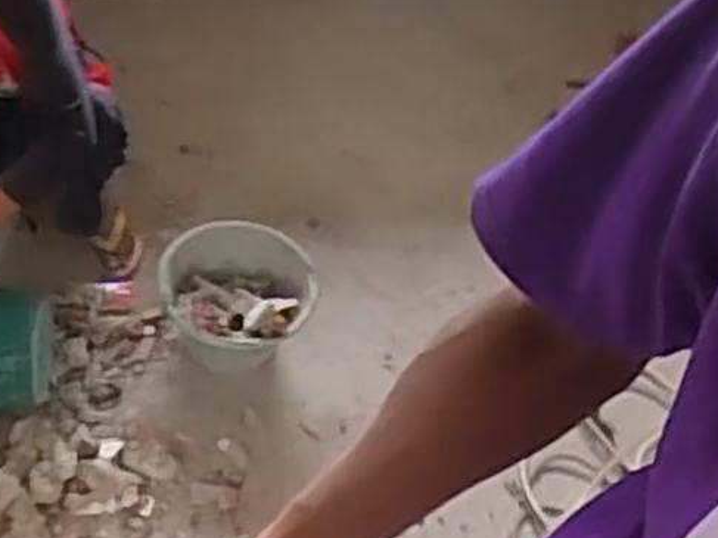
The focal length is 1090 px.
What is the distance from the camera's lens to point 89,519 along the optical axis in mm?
1677

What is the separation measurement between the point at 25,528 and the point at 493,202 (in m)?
1.39

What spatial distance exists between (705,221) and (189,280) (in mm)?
1666

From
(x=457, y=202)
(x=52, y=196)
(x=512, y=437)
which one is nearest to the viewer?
(x=512, y=437)

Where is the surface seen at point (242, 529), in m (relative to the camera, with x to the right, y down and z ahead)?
(-0.182, 0.409, 1.694)

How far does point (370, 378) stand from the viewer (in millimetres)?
1919

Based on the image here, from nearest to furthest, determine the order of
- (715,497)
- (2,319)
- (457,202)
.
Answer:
1. (715,497)
2. (2,319)
3. (457,202)

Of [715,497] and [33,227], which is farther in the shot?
[33,227]

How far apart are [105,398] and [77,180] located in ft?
1.28

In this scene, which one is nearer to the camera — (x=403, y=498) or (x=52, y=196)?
(x=403, y=498)

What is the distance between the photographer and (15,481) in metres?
1.65

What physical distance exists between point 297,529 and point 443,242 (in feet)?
5.01

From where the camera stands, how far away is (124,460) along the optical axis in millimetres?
1749

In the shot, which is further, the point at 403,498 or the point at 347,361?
the point at 347,361

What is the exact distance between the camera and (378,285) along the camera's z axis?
2080 millimetres

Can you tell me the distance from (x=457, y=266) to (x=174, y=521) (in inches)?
29.74

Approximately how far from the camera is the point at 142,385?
6.075ft

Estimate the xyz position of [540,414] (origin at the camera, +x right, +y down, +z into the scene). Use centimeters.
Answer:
(9.4, 7.6, 58.1)

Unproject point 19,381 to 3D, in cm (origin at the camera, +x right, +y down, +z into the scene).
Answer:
(-52.7, 17.4, 165.0)

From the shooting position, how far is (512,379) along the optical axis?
0.57 m

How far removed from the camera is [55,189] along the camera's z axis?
1.89 meters

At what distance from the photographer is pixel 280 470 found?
176.3 centimetres

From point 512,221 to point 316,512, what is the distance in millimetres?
241
